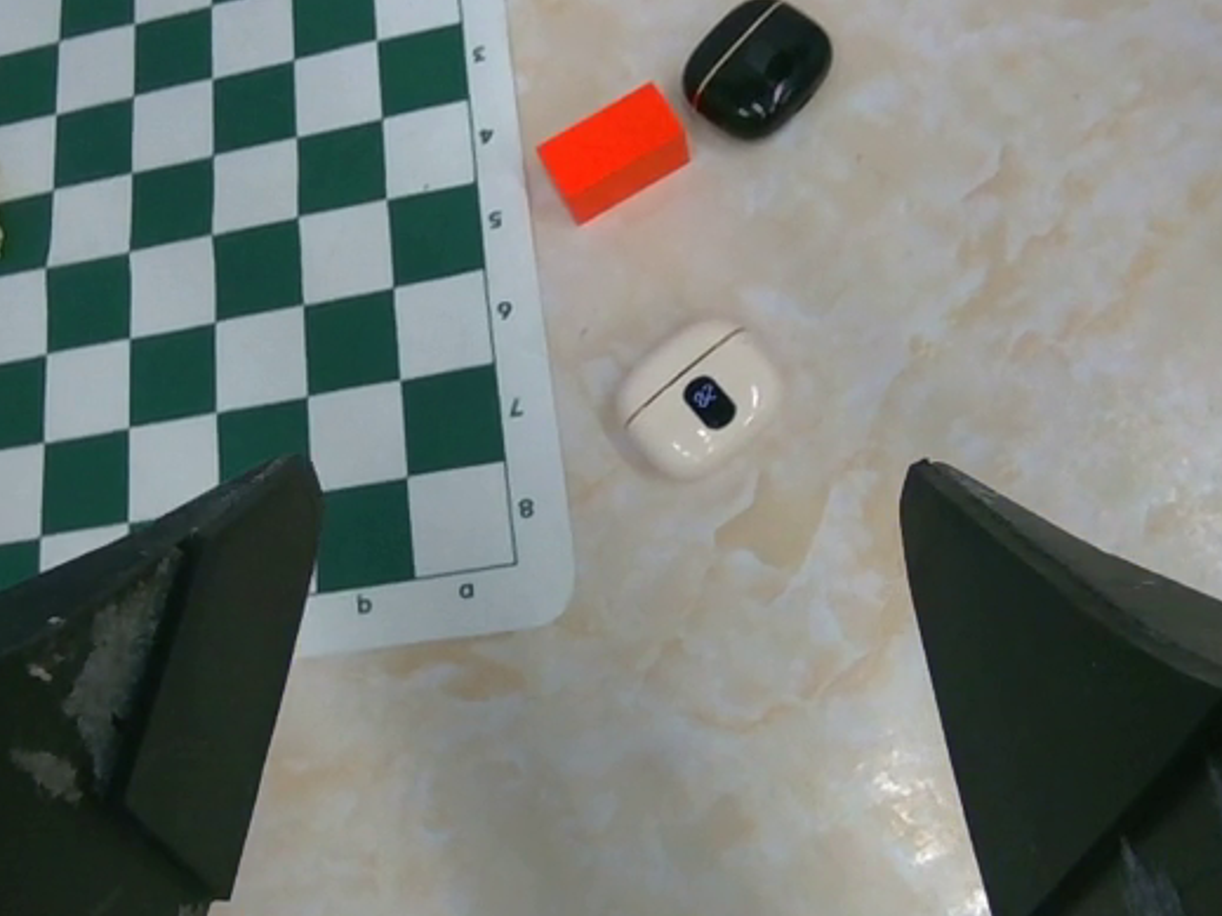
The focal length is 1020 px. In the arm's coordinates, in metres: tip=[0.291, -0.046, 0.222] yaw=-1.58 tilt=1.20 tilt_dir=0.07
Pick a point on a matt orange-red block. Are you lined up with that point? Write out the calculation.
Matt orange-red block: pixel (622, 147)
Spot straight below the gripper: (719, 605)
Offset right in the picture ≈ -0.025 m
Offset up in the picture ≈ 0.158 m
Picture right, in the arm's axes = (cos(yaw), sin(yaw)) = (cos(-1.58), sin(-1.58)) = (-0.009, -1.000)
Picture up, in the arm's axes = (-sin(yaw), cos(yaw)) = (1.000, -0.009)
Move = offset right · picture right + offset up · picture up = -0.025 · (-0.009, -1.000) + 0.158 · (1.000, -0.009) = (0.158, 0.024) m
New position = tip + move = (0.291, -0.046) + (0.158, 0.024) = (0.449, -0.022) m
Distance to move = √(0.158² + 0.024²) = 0.160 m
Lined up (within 0.02 m)? 0.160 ≥ 0.02, so no
